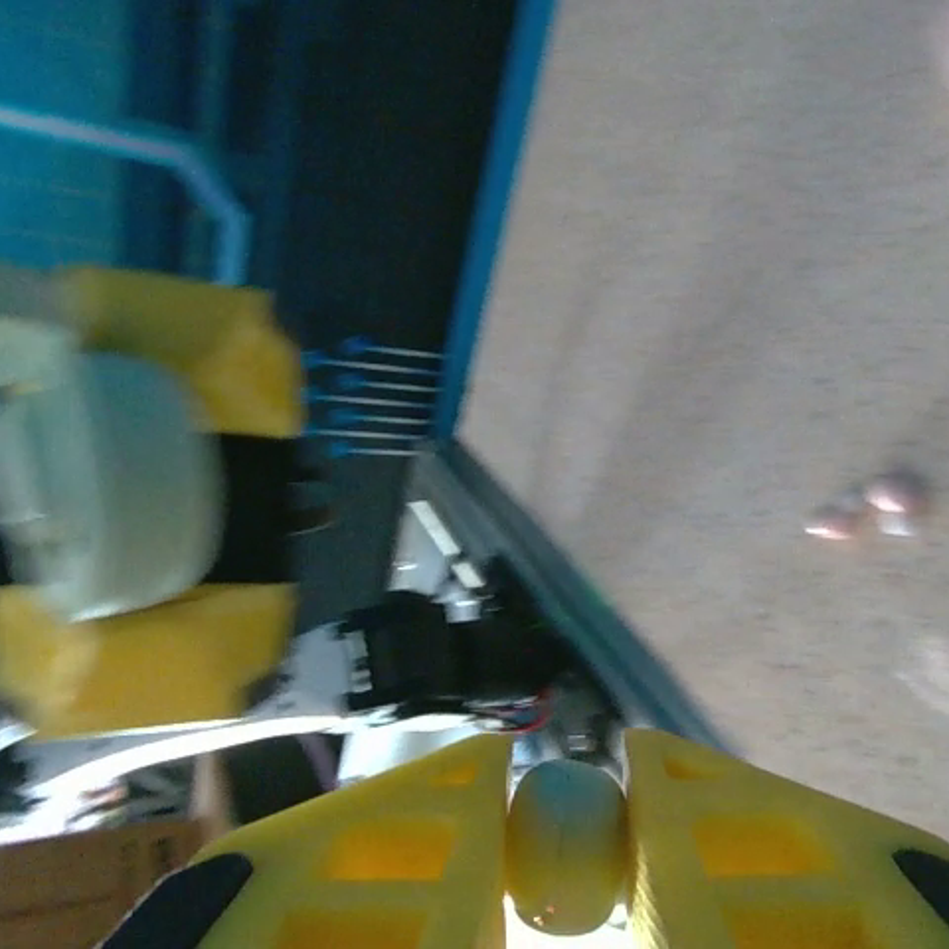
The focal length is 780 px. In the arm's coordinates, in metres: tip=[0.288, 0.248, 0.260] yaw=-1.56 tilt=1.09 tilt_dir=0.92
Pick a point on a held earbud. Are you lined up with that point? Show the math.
Held earbud: pixel (568, 847)
Going straight down, the gripper lands at: (568, 769)
Error right in the picture ≈ 0.010 m
Error up in the picture ≈ -0.005 m
Picture right, in the arm's axes = (cos(yaw), sin(yaw)) = (cos(-1.56), sin(-1.56)) = (0.011, -1.000)
Picture up, in the arm's axes = (-sin(yaw), cos(yaw)) = (1.000, 0.011)
Move = error right × picture right + error up × picture up = 0.010 × (0.011, -1.000) + (-0.005) × (1.000, 0.011) = (-0.005, -0.010) m
Goal = tip + move = (0.288, 0.248) + (-0.005, -0.010) = (0.283, 0.238) m
Length of the move = √((-0.005)² + (-0.010)²) = 0.011 m
Lined up (within 0.02 m)? 0.011 < 0.02, so yes
